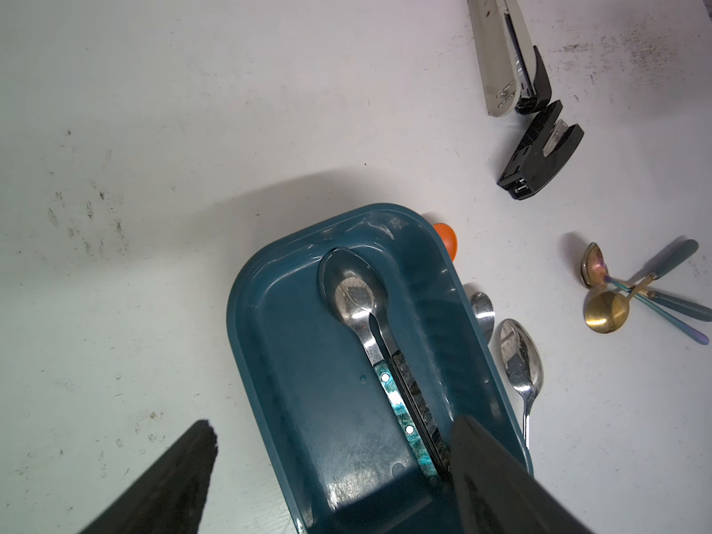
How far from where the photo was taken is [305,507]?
7.88 inches

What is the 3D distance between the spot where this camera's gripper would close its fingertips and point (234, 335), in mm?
112

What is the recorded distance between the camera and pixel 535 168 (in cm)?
31.2

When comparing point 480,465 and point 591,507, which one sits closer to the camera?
point 480,465

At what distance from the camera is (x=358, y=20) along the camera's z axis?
31.4cm

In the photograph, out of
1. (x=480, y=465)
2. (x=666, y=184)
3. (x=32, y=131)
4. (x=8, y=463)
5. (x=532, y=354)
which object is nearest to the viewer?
(x=480, y=465)

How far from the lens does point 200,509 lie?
8.3 cm

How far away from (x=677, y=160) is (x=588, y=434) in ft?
1.145

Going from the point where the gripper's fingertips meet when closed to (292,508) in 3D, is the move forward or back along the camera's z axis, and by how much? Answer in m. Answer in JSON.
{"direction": "forward", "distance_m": 0.085}

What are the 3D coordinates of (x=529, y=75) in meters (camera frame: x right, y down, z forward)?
(0.183, -0.191, 0.328)

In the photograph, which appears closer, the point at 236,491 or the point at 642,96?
the point at 236,491

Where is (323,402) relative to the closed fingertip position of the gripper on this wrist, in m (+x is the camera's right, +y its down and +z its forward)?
(-0.022, 0.058, 0.158)

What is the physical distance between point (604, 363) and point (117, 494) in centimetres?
46.2

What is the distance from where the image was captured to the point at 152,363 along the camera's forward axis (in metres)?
0.225

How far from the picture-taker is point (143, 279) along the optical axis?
23.0 centimetres

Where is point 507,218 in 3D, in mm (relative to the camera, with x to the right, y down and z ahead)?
(160, -49, 330)

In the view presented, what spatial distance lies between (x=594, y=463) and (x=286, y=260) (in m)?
0.362

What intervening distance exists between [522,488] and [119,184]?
11.98 inches

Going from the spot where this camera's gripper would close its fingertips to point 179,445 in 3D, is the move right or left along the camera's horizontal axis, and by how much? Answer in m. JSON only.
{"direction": "left", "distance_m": 0.042}

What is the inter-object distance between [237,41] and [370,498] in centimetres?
40.3

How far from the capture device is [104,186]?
23.0 centimetres

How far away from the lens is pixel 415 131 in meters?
0.314

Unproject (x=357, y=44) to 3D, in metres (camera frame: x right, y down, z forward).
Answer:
(0.001, -0.217, 0.309)

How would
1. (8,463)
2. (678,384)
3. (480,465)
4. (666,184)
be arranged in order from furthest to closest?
(666,184), (678,384), (8,463), (480,465)

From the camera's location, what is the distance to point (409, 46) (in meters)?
0.326

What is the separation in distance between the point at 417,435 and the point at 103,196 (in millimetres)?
320

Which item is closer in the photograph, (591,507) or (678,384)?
(591,507)
